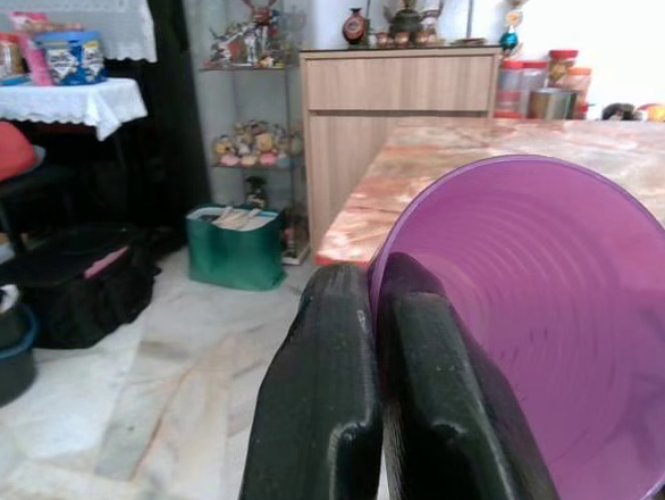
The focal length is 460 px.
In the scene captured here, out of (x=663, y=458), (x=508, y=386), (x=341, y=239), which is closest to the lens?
(x=508, y=386)

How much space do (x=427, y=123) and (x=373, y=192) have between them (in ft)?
1.740

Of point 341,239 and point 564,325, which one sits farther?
point 341,239

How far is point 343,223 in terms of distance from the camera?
0.555m

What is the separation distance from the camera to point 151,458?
1115mm

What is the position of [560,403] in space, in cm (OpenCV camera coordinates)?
(5.8, 3.9, 11.9)

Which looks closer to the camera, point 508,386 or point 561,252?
point 508,386

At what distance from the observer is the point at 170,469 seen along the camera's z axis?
108.3 cm

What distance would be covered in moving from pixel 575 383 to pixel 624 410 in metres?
0.016

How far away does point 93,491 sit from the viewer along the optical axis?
1.039 m

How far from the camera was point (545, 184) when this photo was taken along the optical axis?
112 millimetres

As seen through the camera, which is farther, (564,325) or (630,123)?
(630,123)

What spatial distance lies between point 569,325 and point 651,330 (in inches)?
0.83

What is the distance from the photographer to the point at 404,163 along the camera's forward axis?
794 millimetres

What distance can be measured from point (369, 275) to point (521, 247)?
61 mm

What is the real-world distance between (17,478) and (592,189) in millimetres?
1358

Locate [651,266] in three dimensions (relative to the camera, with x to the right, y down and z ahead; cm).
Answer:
(7.4, 0.4, 10.7)

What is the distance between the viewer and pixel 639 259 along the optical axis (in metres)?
0.110

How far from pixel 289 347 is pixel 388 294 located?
0.022 m

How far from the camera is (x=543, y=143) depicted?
0.903m

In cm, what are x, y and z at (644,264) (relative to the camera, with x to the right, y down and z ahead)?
(7.3, 0.3, 10.9)

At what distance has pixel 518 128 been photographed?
40.08 inches

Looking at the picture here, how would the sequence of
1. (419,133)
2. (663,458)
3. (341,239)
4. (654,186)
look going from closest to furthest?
(663,458) < (341,239) < (654,186) < (419,133)
